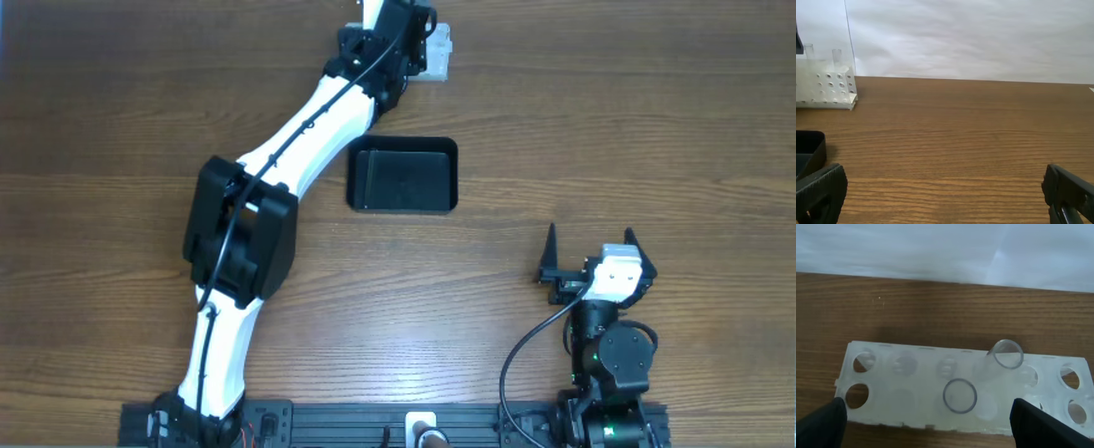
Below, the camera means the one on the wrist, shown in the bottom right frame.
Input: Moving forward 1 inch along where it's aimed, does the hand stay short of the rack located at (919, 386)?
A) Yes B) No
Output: A
